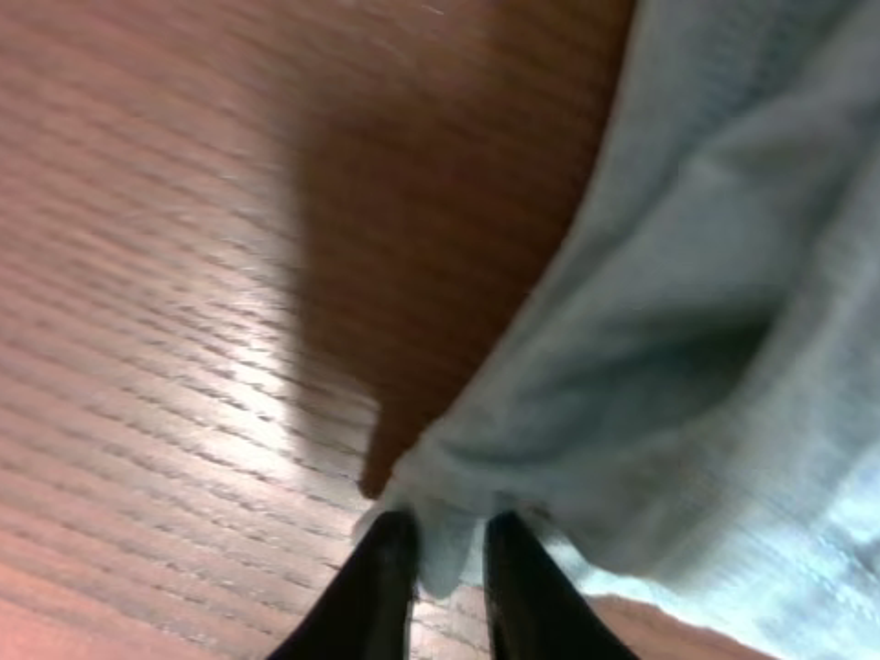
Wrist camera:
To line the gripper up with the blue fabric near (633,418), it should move 3 cm right and 1 cm up.
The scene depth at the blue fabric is 10 cm.
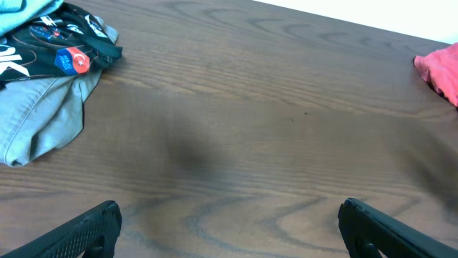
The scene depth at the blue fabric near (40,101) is 28 cm.
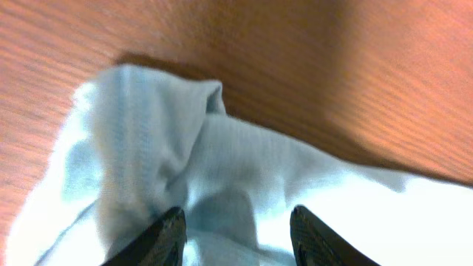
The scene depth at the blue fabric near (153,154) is 9 cm.
